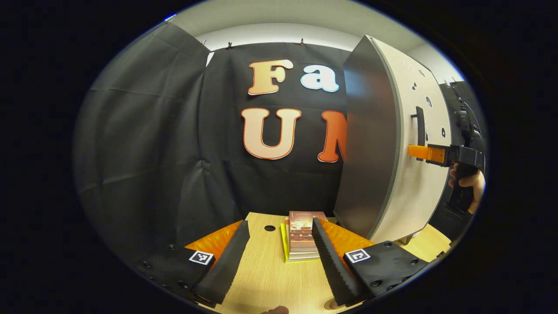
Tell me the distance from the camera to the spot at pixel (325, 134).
74.3 cm

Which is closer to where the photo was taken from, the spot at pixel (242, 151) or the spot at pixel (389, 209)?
the spot at pixel (389, 209)

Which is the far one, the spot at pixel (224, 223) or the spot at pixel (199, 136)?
the spot at pixel (224, 223)

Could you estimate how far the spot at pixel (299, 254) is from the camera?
38.5 cm

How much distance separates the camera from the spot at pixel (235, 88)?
76.6 cm

